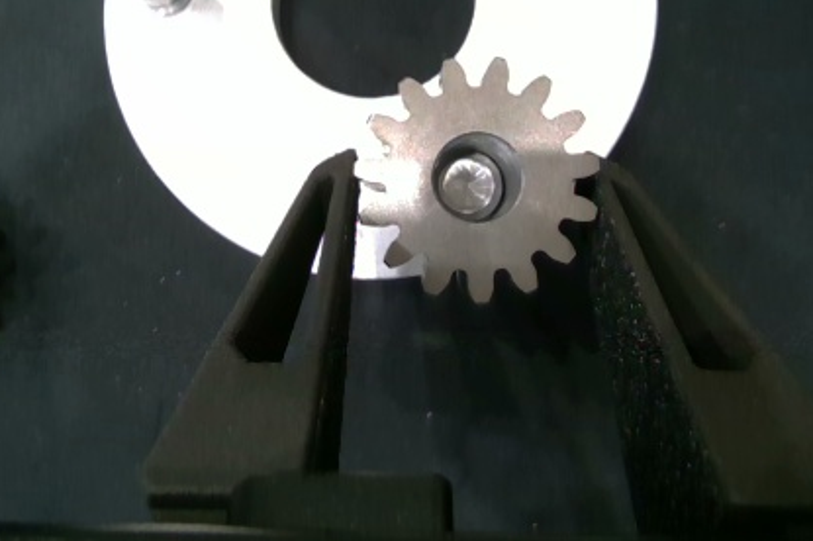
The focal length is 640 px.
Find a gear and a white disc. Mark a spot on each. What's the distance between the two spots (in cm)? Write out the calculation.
Gear: at (477, 173), depth ~ 12.1 cm
White disc: at (238, 122), depth ~ 15.9 cm
Gap in the image plane ~ 5.8 cm
Depth gap = 15.9 - 12.1 = 3.8 cm
Total distance = sqrt(gap in the image plane**2 + depth gap**2) = sqrt(5.8**2 + 3.8**2) = 6.9 cm
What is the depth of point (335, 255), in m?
0.091
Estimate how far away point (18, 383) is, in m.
0.162
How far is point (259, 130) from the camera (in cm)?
15.9
